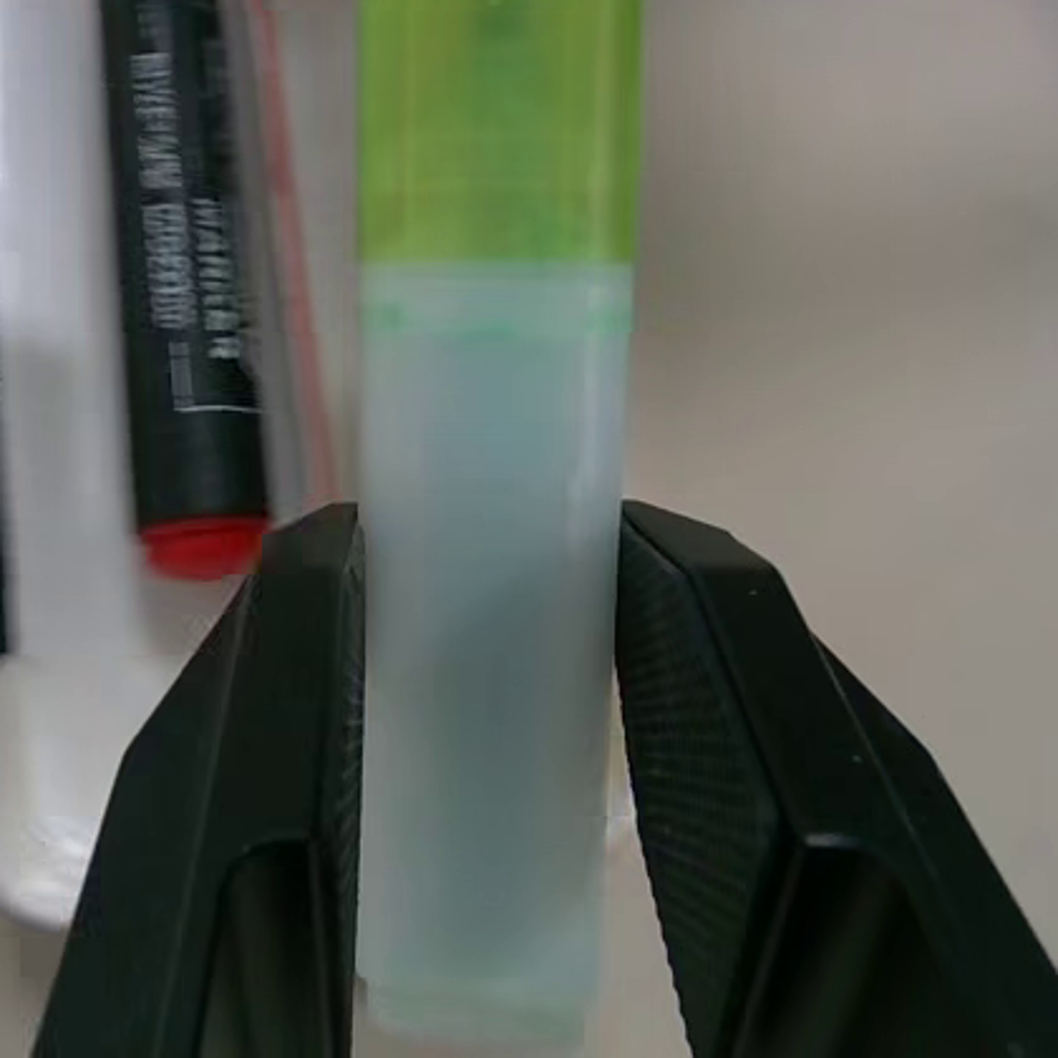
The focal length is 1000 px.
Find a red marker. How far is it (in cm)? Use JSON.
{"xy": [190, 389], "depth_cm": 13.2}
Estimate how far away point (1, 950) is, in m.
0.140
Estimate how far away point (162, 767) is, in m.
0.067
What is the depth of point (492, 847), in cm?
9.5
